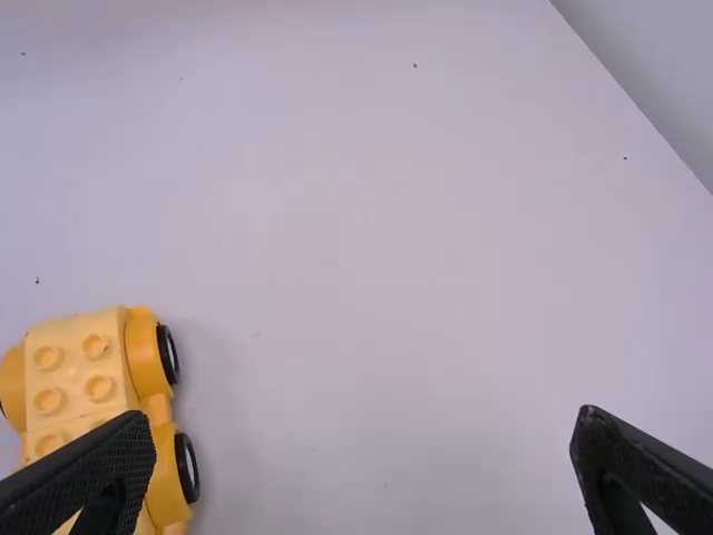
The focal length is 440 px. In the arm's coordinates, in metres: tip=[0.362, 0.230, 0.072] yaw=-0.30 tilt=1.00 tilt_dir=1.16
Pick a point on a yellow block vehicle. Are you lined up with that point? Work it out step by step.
Yellow block vehicle: pixel (80, 370)
Where the gripper would land if it went straight down: (317, 481)
Gap right in the picture ≈ -0.091 m
Gap up in the picture ≈ 0.031 m
Picture right, in the arm's axes = (cos(yaw), sin(yaw)) = (cos(-0.30), sin(-0.30)) = (0.955, -0.296)
Picture up, in the arm's axes = (-sin(yaw), cos(yaw)) = (0.296, 0.955)
Move = gap right * picture right + gap up * picture up = -0.091 * (0.955, -0.296) + 0.031 * (0.296, 0.955) = (-0.078, 0.057) m
Goal = tip + move = (0.362, 0.230) + (-0.078, 0.057) = (0.284, 0.287) m
Length of the move = sqrt((-0.078)^2 + 0.057^2) = 0.097 m
Lined up (within 0.02 m)? 0.097 >= 0.02, so no
